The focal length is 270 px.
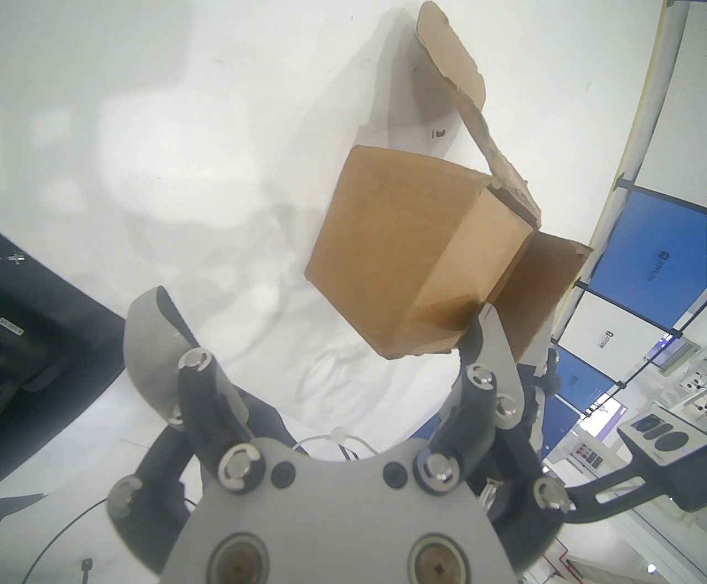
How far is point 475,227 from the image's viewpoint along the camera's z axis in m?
0.103

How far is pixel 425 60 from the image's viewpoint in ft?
0.455

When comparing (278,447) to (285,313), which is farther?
(285,313)

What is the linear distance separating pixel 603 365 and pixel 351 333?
509.0cm

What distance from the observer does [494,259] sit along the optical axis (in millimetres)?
121

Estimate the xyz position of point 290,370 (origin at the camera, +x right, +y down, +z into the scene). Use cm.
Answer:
(-4.4, 6.5, 21.9)

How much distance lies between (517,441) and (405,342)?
0.055 metres

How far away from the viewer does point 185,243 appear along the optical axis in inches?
4.95

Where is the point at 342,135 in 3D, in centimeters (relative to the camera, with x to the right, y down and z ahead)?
(0.0, -8.3, 13.8)

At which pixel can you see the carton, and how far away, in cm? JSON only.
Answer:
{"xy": [387, 249], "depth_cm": 12.2}

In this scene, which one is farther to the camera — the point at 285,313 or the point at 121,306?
the point at 285,313

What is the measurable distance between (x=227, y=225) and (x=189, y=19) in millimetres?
79

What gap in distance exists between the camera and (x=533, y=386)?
0.153 metres

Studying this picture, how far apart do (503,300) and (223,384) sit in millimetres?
149

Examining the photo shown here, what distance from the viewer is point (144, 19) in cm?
7.9

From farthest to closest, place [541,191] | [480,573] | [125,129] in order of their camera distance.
[541,191] > [125,129] > [480,573]

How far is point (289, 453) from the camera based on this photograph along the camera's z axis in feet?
0.204

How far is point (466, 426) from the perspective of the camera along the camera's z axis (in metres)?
0.071
